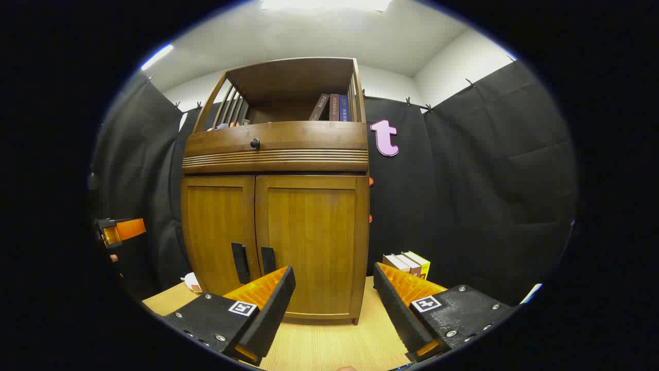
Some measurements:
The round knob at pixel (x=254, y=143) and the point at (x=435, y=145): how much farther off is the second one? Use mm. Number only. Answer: 714
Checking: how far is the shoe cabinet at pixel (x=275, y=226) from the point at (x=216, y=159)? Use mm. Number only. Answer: 270
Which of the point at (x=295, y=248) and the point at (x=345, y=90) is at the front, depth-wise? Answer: point at (x=295, y=248)
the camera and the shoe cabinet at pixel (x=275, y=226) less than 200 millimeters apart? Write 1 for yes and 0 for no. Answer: 0
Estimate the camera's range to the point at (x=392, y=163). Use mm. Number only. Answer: 1033
